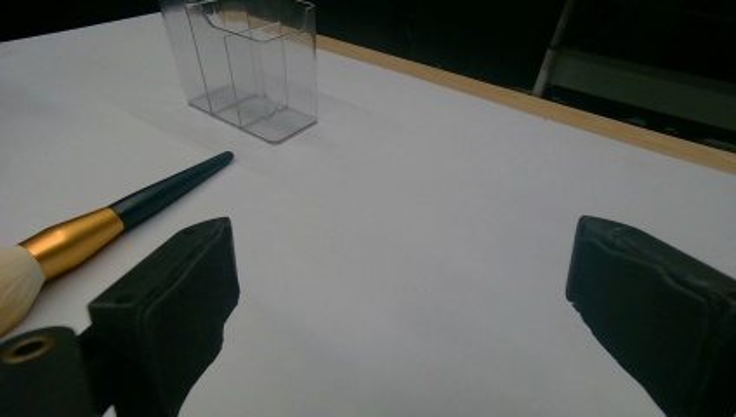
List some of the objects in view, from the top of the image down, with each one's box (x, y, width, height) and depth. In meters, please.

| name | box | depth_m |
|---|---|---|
| clear plastic organizer | [160, 0, 158, 142] | 0.282 |
| makeup brush | [0, 151, 233, 184] | 0.201 |

